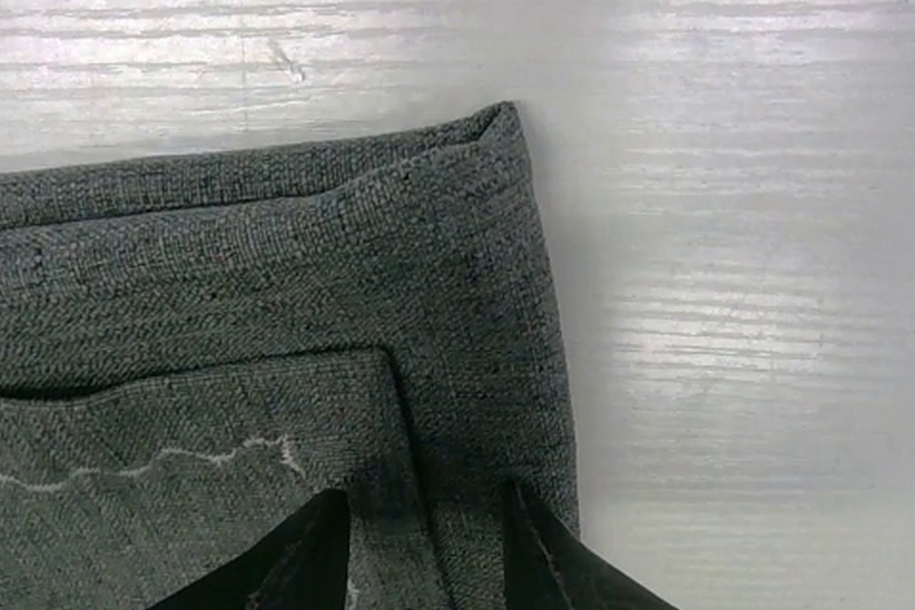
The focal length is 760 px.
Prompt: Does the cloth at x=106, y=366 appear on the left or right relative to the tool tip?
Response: left

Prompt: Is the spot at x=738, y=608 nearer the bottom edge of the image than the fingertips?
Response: yes

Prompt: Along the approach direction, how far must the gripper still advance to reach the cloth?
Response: 0.018 m

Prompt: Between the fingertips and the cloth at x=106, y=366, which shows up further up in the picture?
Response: the cloth at x=106, y=366

